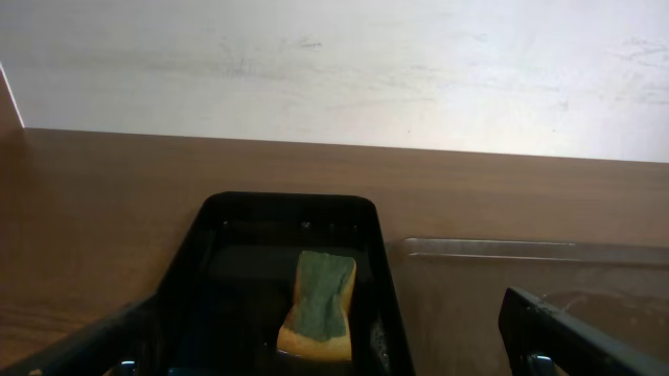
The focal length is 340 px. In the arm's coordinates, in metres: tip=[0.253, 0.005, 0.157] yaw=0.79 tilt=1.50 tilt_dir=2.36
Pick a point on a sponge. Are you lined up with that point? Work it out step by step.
Sponge: pixel (315, 332)
Spot straight below the gripper: below the picture
Error right in the picture ~ -0.006 m
Error up in the picture ~ 0.100 m
Picture right, in the arm's axes = (cos(yaw), sin(yaw)) = (cos(0.79), sin(0.79)) = (0.704, 0.710)
Picture up, in the arm's axes = (-sin(yaw), cos(yaw)) = (-0.710, 0.704)
Move = error right * picture right + error up * picture up = -0.006 * (0.704, 0.710) + 0.100 * (-0.710, 0.704) = (-0.075, 0.066) m
Target = tip + move = (0.253, 0.005) + (-0.075, 0.066) = (0.178, 0.071) m
Length of the move = sqrt((-0.075)**2 + 0.066**2) = 0.100 m
Lined up (within 0.02 m)? 0.100 >= 0.02, so no
